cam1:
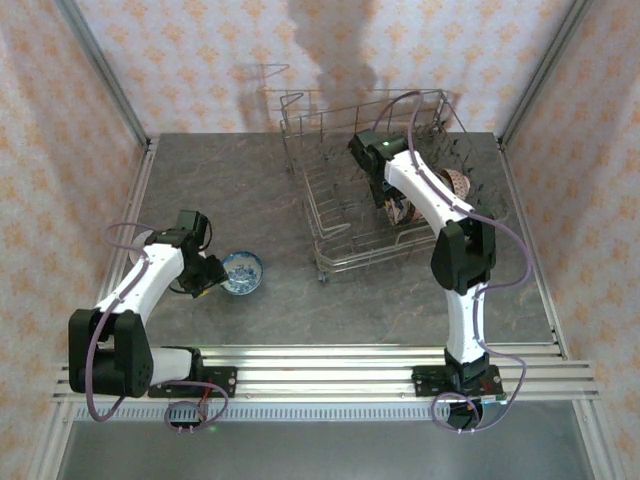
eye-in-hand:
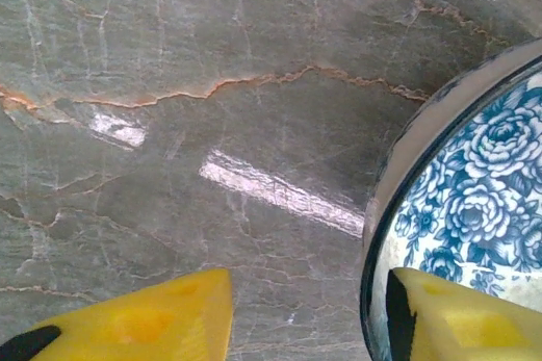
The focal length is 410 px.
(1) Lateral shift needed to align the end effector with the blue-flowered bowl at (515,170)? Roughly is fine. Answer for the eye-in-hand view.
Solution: right: 3 inches
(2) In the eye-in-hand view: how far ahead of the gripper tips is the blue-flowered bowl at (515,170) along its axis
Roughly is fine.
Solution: 2 inches
